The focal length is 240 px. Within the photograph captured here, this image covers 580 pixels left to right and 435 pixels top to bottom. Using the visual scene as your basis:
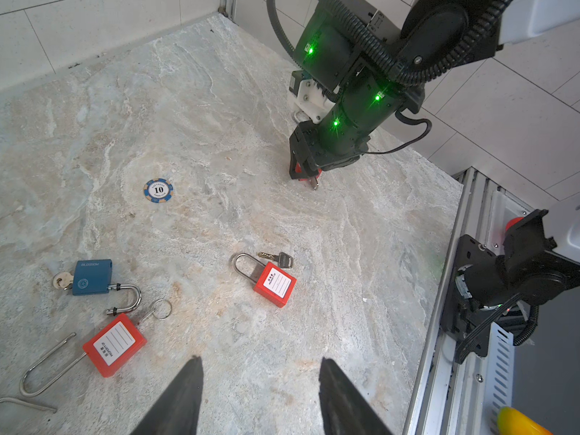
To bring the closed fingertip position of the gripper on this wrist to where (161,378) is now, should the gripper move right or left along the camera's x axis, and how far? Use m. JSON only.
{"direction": "left", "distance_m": 0.127}

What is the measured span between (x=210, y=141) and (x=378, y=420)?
42.8 cm

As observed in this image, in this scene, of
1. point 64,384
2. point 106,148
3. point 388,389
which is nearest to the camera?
point 64,384

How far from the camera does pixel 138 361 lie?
239 millimetres

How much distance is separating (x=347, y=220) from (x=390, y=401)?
0.25m

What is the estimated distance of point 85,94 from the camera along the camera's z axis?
379 millimetres

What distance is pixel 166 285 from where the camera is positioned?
0.934 feet

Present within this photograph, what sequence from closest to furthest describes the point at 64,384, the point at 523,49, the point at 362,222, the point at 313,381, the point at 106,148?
the point at 64,384 < the point at 313,381 < the point at 106,148 < the point at 362,222 < the point at 523,49

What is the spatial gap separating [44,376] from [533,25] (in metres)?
0.50

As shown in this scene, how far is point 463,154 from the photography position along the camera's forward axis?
25.01 inches

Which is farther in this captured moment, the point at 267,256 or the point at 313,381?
the point at 267,256

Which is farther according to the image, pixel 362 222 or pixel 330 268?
pixel 362 222

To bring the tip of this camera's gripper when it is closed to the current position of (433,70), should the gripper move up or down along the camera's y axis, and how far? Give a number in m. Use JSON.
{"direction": "up", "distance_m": 0.170}

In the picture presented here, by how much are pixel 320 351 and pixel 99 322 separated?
26.6cm

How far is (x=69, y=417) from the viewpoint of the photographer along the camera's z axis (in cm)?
19.9

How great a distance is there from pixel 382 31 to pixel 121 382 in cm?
41.6

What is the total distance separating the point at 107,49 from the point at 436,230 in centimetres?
72.5

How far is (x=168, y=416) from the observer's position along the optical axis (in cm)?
5.8

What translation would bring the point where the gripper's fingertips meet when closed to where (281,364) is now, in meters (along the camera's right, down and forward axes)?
(0.000, 0.112, 0.199)

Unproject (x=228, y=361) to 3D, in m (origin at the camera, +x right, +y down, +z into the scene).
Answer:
(-0.073, 0.158, 0.270)

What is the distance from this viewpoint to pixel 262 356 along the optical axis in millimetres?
286

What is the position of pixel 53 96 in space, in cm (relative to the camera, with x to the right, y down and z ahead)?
(-38.1, -18.3, 35.7)

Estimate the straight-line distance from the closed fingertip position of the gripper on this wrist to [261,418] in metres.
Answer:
0.23

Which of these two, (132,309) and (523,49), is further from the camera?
(523,49)

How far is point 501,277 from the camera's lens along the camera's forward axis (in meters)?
0.38

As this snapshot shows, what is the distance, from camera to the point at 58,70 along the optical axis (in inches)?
15.94

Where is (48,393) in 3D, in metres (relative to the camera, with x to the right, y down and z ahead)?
(-0.235, 0.160, 0.201)
